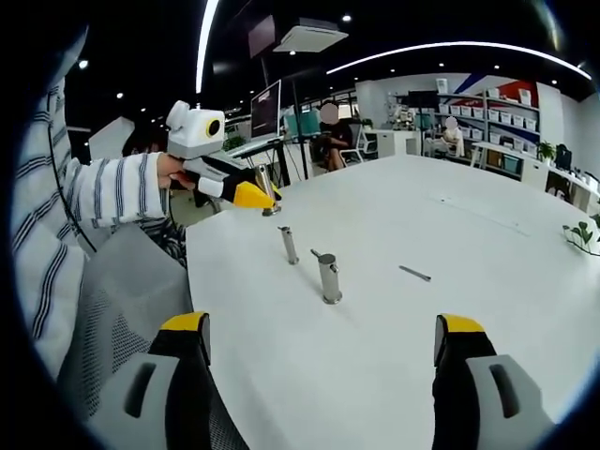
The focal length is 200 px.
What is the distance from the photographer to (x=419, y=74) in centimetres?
357.2

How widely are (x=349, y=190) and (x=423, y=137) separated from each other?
3802mm

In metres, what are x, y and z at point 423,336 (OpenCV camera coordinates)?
(0.119, 0.116, 0.169)

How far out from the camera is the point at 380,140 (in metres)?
3.187

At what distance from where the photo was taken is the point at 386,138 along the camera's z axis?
10.084 ft

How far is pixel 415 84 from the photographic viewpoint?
12.587 feet

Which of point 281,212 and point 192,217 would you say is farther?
point 192,217

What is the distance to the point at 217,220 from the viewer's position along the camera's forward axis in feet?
1.761

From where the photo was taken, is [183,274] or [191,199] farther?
[191,199]

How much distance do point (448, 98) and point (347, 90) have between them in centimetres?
304.2

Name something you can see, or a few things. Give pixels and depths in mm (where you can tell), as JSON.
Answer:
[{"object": "striped sleeve", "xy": [103, 201]}, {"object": "held pin", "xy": [263, 180], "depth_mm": 227}, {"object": "loose cotter pin", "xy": [414, 274], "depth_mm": 252}, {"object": "plain pin", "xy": [288, 244], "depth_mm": 301}]

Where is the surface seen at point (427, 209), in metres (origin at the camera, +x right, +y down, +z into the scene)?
(0.272, -0.048, 0.414)

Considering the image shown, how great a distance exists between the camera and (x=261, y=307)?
24.5cm

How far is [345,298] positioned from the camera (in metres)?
0.241

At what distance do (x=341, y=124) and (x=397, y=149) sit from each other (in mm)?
1391

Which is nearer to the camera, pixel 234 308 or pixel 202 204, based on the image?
pixel 234 308

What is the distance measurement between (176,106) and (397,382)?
1.291ft

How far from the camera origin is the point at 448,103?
3.338 meters
